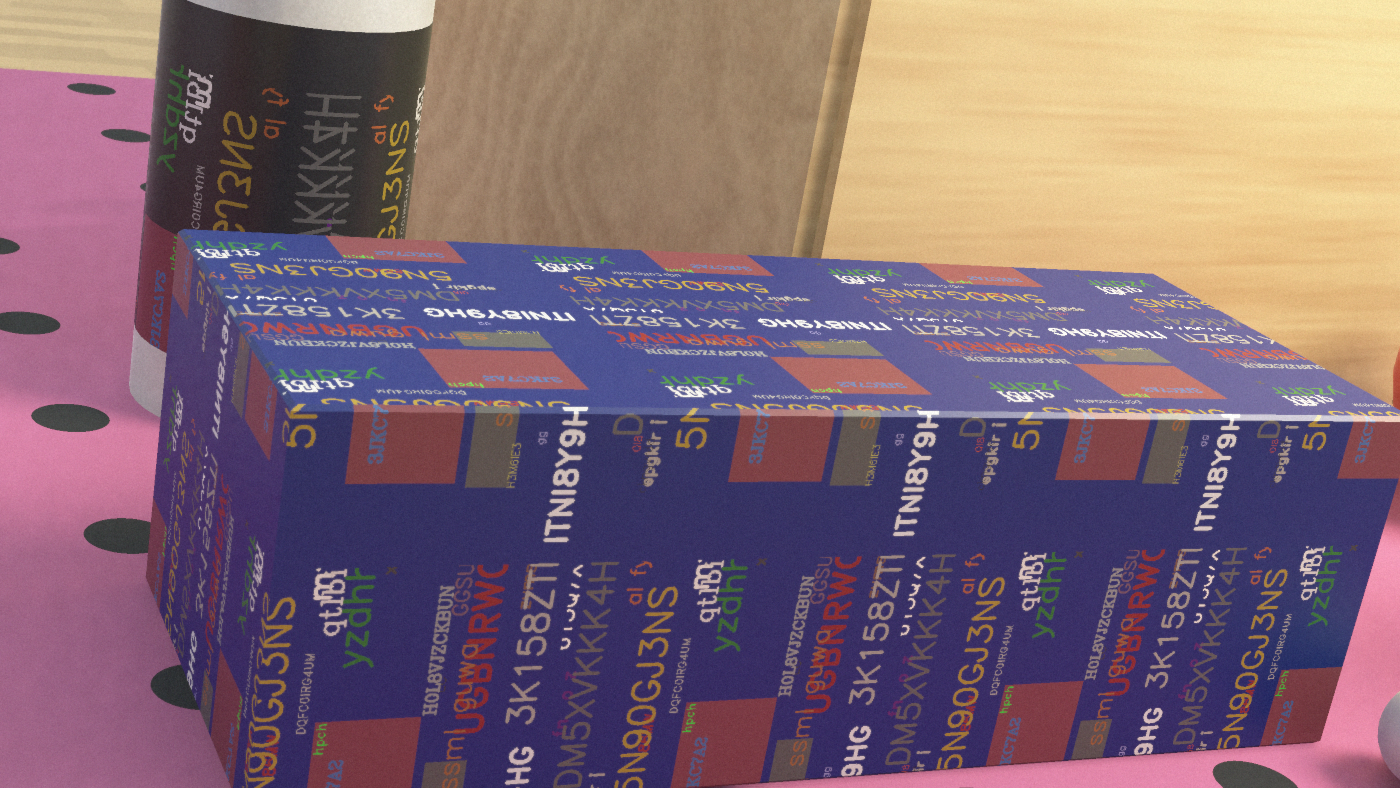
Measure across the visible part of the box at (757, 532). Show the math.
Actual size: about 22.2 cm
Edge pixels: (152, 505), (1373, 561)
Apparent size = sqrt((1373 - 152)^2 + (561 - 505)^2) = 1222 px
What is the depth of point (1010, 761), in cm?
37.7
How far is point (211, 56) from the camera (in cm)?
43.4
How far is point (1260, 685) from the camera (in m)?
0.395
